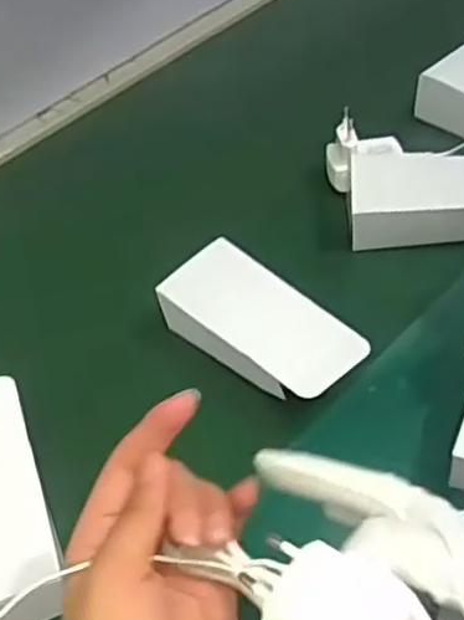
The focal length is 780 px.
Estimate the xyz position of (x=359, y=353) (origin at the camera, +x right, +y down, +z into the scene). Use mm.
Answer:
(79, 27, 483)

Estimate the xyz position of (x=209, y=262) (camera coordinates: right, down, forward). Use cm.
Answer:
(-1.6, -3.2, 54.1)

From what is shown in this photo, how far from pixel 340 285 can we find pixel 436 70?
220mm

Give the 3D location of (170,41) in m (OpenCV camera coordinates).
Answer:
(-0.062, -0.273, 0.810)

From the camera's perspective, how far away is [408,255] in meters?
0.598

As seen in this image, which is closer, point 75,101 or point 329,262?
point 329,262

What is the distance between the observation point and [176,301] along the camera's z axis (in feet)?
1.711

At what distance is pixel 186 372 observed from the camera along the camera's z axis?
0.561 metres

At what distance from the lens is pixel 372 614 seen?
25.5cm

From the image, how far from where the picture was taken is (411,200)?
1.891 feet

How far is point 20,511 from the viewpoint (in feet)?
1.422

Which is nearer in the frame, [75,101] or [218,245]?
[218,245]

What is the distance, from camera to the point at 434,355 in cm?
50.3

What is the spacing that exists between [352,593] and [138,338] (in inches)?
13.66

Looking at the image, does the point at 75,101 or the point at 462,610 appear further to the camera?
the point at 75,101

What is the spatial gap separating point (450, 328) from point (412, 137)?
229mm

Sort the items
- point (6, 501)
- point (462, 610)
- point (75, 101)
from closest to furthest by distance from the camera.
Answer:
1. point (462, 610)
2. point (6, 501)
3. point (75, 101)

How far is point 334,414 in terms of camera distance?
50.8cm

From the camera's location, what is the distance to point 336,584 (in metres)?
0.261

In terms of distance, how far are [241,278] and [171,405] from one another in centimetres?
23.3

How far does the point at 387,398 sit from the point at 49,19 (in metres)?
0.563

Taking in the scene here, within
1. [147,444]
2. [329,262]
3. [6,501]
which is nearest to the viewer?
[147,444]

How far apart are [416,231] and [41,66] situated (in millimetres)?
460
